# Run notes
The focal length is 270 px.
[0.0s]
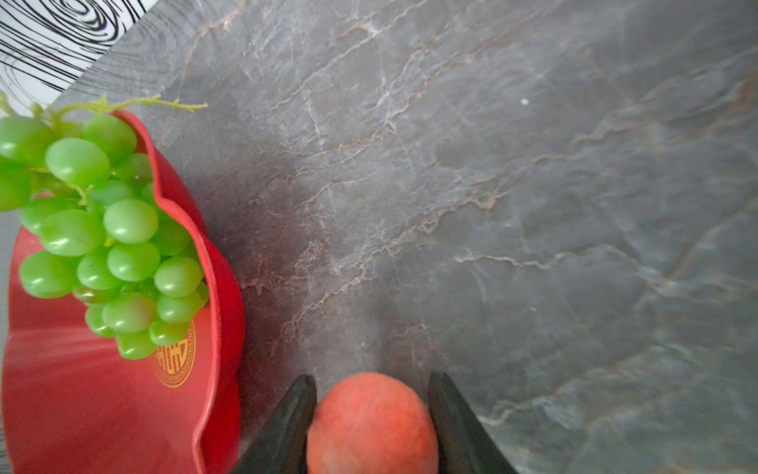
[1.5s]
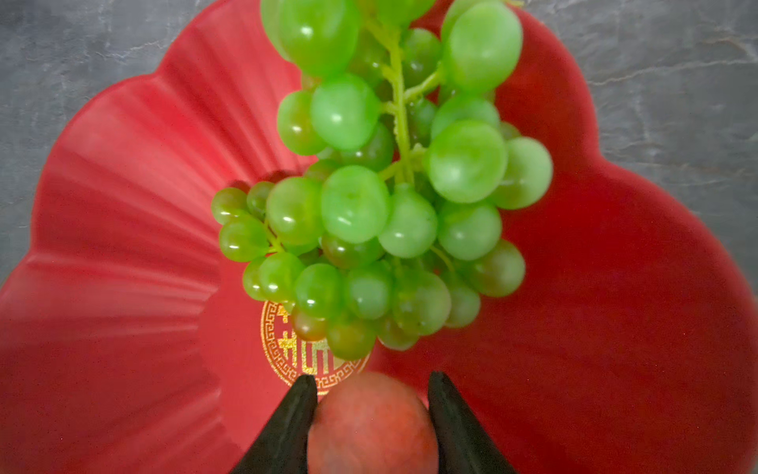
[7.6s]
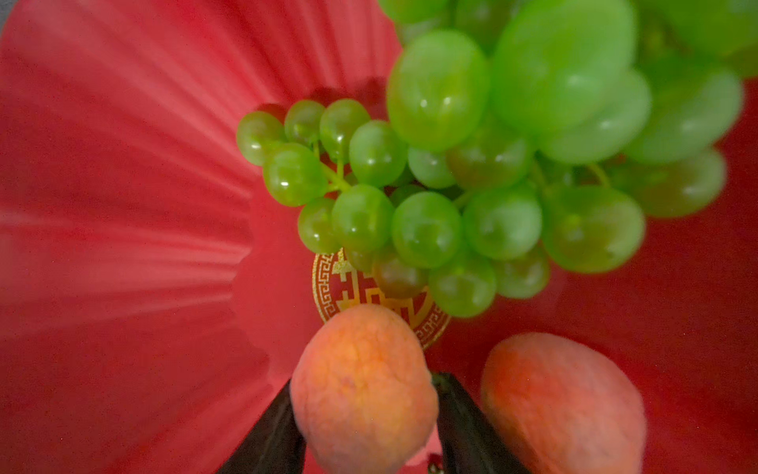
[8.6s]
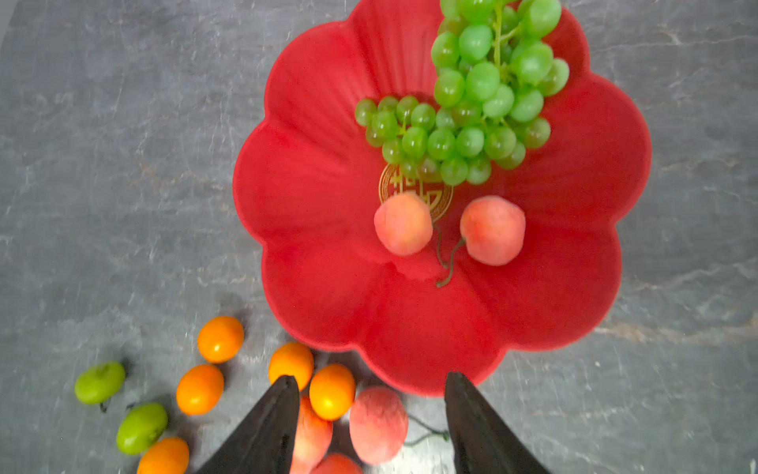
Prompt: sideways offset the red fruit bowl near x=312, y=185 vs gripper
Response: 5.0 centimeters left.

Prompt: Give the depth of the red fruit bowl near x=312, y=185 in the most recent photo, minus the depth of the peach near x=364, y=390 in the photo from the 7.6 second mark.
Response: 15.6 centimeters.

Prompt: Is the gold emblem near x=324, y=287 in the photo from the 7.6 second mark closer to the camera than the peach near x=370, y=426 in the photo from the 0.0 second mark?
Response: No.

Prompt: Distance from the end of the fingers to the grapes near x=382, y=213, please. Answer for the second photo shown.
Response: 6.4 centimeters.

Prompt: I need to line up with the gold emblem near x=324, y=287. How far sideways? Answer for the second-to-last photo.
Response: 2.1 centimeters left.

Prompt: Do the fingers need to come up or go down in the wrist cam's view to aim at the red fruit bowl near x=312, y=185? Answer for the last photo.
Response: Up.

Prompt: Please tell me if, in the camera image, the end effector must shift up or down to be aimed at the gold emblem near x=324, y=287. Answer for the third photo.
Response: Up.

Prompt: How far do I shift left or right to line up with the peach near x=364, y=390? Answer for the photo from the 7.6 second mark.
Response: 0.2 centimeters left.

